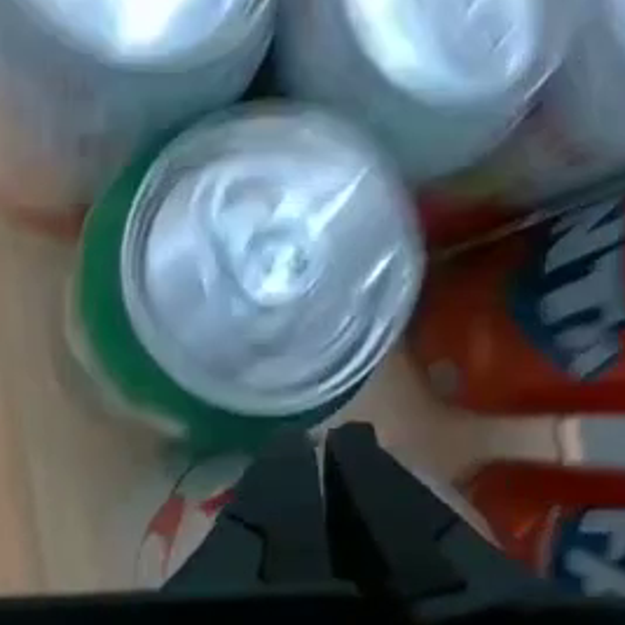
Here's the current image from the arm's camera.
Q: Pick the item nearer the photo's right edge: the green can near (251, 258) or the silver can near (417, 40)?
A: the silver can
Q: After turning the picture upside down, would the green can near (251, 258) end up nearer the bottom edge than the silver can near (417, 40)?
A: no
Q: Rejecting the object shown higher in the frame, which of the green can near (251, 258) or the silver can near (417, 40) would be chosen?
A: the green can
